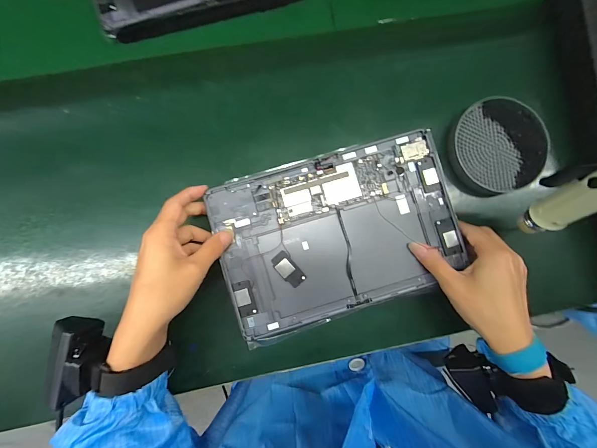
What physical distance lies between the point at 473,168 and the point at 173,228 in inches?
13.64

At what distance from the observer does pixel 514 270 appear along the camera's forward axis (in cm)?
27.0

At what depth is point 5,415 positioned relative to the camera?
0.305 m

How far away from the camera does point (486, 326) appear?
266 mm

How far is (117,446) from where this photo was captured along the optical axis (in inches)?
9.32

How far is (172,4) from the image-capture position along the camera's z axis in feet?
1.098

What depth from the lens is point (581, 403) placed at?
26.0cm

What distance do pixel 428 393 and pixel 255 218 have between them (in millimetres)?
266

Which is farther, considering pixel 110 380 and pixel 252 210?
pixel 252 210

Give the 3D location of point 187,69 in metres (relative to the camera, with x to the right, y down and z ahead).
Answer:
(-0.133, -0.185, 0.338)

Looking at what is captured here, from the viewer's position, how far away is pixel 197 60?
34.2 centimetres

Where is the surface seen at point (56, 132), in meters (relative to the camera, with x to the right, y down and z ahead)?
(-0.282, -0.107, 0.331)

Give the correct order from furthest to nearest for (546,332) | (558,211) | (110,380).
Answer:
(546,332)
(558,211)
(110,380)

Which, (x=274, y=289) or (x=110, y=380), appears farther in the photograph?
(x=274, y=289)

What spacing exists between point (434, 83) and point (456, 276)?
0.241m

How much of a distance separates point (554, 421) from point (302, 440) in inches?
8.93

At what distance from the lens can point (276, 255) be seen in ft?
1.007

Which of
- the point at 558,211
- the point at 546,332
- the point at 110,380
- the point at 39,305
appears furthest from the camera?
the point at 546,332

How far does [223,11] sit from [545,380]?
0.517 m

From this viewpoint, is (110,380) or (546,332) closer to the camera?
(110,380)

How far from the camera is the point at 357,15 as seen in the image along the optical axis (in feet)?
1.206

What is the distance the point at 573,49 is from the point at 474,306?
32.8 cm

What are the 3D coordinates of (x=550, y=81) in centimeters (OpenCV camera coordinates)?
(30.9, -17.6, 34.9)
